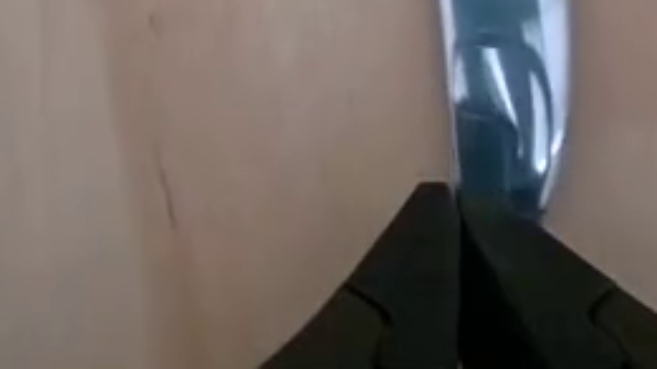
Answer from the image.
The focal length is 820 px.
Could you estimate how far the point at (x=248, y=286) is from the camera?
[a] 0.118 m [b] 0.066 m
[a] 0.118 m
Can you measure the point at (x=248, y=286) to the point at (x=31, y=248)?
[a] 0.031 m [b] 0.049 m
[a] 0.031 m
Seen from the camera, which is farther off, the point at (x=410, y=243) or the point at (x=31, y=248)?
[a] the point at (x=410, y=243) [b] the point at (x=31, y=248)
[b] the point at (x=31, y=248)
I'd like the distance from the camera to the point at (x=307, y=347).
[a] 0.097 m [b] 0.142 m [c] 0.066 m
[c] 0.066 m
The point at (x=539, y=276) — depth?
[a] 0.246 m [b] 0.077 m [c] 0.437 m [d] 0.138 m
[b] 0.077 m
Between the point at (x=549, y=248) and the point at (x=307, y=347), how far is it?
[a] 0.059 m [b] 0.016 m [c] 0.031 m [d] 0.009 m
[c] 0.031 m
